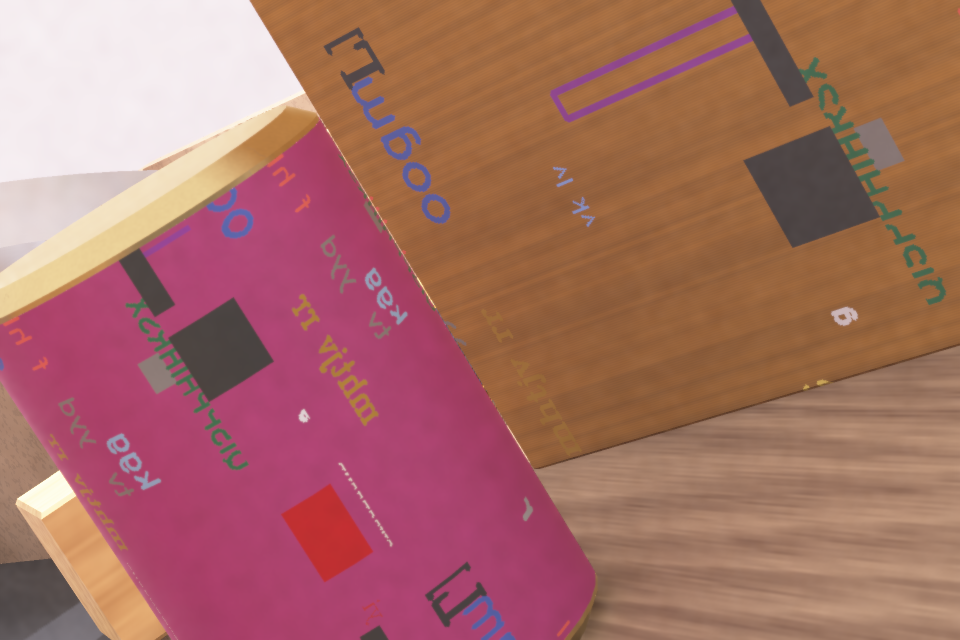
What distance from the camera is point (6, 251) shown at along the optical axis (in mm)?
876

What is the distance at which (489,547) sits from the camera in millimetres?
370

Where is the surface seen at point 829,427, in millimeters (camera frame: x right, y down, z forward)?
(69, 21, 417)

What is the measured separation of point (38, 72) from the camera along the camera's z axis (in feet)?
10.936

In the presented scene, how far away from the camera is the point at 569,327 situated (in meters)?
0.470

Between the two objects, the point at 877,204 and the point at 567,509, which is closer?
the point at 877,204

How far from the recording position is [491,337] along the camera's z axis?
1.588ft

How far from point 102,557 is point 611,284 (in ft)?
0.533

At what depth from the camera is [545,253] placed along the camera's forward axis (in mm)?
463

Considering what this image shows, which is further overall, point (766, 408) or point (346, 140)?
point (346, 140)

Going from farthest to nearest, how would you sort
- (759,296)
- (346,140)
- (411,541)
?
(346,140) > (759,296) > (411,541)

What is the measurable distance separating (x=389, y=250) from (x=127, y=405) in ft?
0.184

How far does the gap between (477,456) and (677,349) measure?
3.72 inches

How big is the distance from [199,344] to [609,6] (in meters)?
0.122

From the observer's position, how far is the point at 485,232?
469 millimetres

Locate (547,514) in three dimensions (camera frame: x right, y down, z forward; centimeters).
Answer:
(1.2, 3.6, 38.8)

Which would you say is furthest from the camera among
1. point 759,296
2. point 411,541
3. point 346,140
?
point 346,140

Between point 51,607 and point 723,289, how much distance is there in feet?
0.945

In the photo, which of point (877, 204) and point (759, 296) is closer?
point (877, 204)

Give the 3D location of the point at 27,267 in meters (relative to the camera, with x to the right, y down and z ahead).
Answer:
(-0.079, -0.009, 0.370)

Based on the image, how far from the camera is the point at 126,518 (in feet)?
1.202

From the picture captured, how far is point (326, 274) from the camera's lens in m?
0.360

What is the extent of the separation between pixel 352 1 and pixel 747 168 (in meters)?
0.096
